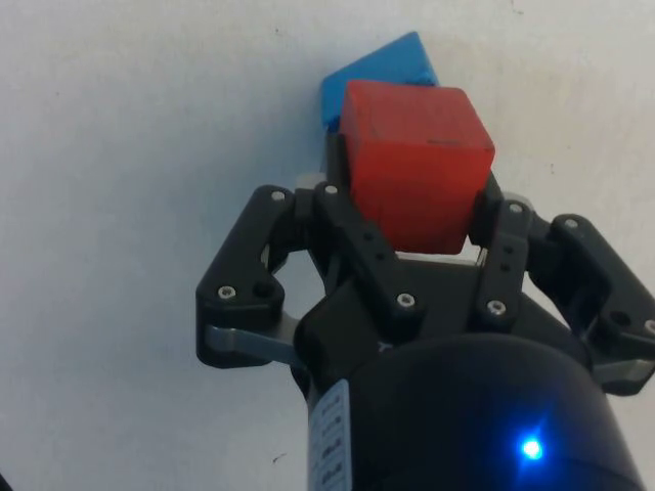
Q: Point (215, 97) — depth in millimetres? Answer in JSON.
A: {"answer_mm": 317}
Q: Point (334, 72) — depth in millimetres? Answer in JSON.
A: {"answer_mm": 309}
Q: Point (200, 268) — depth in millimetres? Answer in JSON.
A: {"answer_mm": 385}
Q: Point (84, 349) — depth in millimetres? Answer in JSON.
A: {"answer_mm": 426}
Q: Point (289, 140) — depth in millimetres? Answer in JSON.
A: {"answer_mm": 331}
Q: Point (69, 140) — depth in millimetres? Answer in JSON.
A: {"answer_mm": 331}
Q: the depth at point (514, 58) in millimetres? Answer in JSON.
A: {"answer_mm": 305}
